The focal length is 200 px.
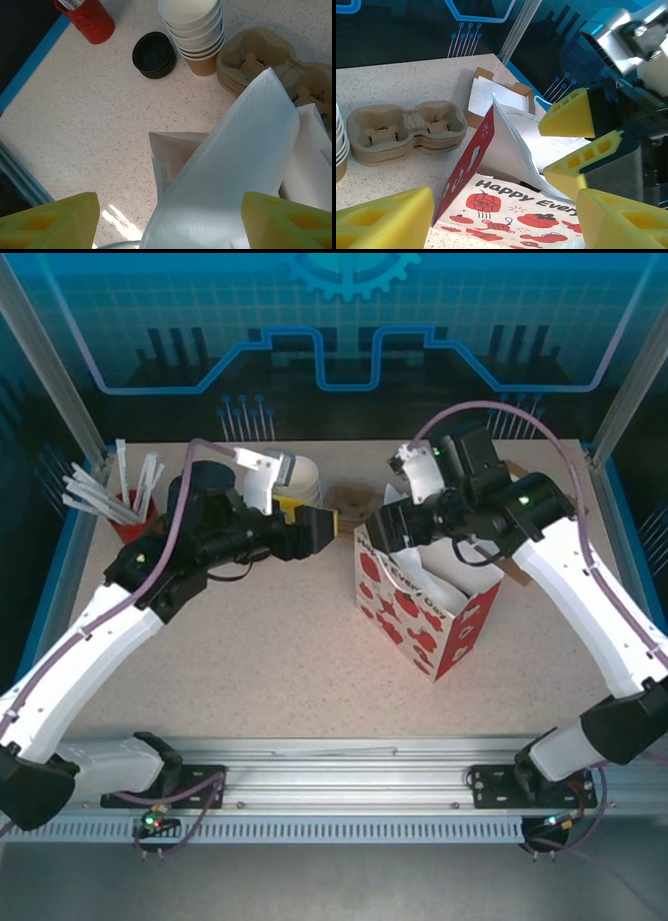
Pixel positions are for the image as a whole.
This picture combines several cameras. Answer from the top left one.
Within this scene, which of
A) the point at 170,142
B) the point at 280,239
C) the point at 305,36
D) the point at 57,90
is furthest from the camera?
the point at 57,90

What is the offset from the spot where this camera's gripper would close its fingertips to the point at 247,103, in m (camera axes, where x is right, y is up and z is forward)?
(0.041, 0.047, 0.014)

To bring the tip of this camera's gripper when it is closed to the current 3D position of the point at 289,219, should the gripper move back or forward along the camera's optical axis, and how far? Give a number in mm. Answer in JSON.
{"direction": "back", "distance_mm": 26}

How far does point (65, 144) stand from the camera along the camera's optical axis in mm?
495

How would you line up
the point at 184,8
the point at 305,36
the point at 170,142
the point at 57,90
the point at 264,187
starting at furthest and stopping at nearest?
the point at 57,90 → the point at 305,36 → the point at 184,8 → the point at 170,142 → the point at 264,187

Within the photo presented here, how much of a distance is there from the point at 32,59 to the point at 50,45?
0.242 feet

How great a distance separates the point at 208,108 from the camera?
1.366 ft

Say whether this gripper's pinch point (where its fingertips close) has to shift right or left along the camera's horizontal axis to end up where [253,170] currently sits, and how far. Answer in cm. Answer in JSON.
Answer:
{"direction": "right", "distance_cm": 4.9}

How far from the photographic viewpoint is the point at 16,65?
629 mm

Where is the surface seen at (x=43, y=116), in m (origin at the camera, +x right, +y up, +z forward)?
(-0.330, 0.026, 0.541)

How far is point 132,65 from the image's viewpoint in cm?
50.3

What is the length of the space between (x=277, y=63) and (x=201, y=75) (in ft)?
0.461

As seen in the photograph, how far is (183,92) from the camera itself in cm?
44.2

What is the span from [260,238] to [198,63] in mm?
329

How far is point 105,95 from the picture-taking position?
1.640 ft

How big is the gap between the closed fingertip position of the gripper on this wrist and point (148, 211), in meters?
0.330

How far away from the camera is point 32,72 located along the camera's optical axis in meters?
0.608

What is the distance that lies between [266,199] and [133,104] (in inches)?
16.32

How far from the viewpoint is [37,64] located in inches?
24.17

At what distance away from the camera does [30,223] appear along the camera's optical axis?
7.0 cm

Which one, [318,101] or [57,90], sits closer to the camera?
[318,101]

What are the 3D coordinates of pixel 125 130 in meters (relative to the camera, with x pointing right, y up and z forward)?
(-0.093, -0.008, 0.457)

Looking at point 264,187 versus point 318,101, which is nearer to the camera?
point 264,187

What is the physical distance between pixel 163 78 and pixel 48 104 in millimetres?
329

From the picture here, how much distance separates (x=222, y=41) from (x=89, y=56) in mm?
373

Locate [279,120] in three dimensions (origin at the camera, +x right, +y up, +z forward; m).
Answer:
(0.065, 0.003, 0.116)
